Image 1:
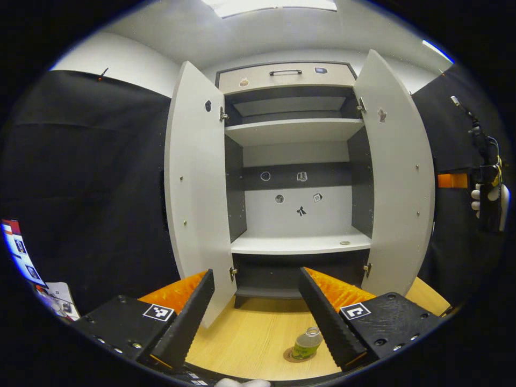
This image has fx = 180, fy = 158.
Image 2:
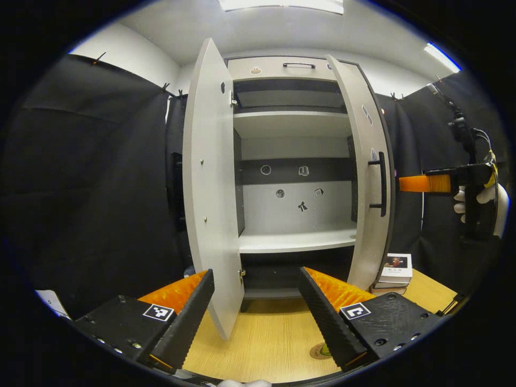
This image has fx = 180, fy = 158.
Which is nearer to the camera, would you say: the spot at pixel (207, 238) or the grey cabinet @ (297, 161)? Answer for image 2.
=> The spot at pixel (207, 238).
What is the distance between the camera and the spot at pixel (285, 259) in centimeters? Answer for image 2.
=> 68.9 cm.
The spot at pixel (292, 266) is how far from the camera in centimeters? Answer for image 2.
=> 64.4 cm.
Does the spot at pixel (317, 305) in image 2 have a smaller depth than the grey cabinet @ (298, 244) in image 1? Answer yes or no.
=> Yes.
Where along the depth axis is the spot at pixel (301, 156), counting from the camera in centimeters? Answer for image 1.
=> 70.6 cm.
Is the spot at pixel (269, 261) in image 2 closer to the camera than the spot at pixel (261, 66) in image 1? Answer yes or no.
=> No.
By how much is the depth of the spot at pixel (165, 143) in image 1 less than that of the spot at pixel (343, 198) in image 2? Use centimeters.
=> 41.8 cm.
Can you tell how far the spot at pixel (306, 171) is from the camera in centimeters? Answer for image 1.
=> 70.3 cm.
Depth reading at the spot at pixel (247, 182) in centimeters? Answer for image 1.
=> 75.3 cm.
